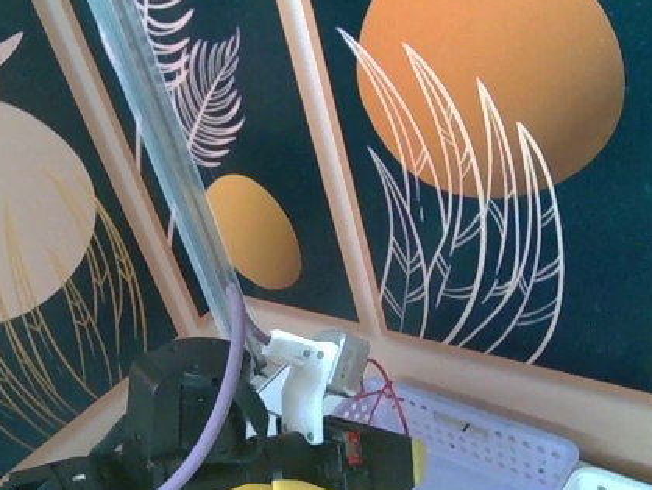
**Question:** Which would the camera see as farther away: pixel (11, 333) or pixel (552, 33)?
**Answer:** pixel (11, 333)

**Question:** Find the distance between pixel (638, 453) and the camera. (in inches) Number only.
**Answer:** 25

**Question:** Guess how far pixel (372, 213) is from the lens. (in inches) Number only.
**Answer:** 27

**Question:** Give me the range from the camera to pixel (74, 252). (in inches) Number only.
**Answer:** 29

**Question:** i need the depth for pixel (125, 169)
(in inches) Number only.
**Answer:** 31

